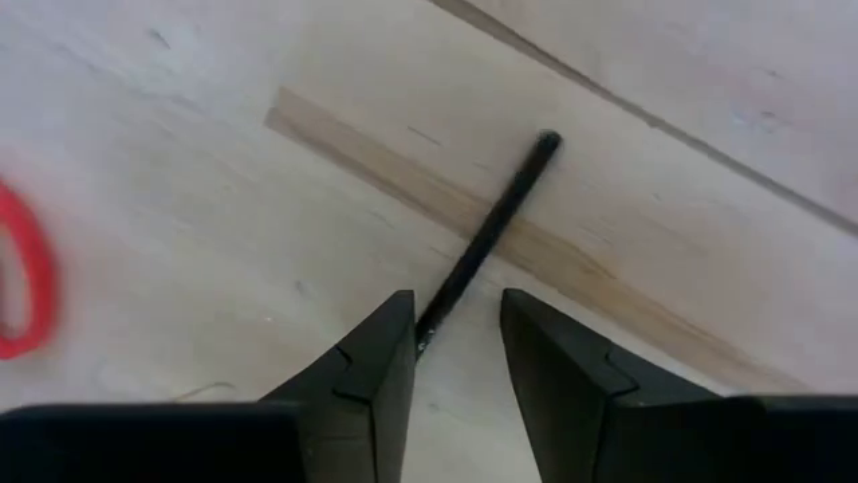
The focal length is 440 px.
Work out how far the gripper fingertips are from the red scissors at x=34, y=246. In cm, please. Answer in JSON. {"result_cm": 13}
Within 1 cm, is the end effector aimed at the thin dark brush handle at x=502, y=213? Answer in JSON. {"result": false}
